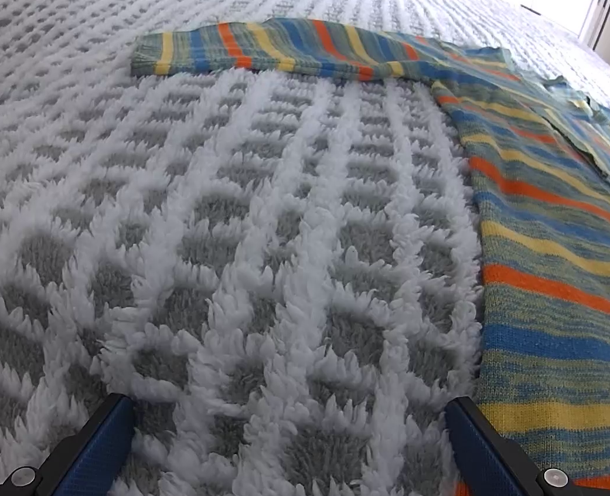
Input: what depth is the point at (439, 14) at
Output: I'd say 510 mm.
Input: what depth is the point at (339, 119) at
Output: I'd say 194 mm.
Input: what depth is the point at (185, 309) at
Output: I'd say 99 mm.
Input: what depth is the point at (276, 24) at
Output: I'd say 281 mm.
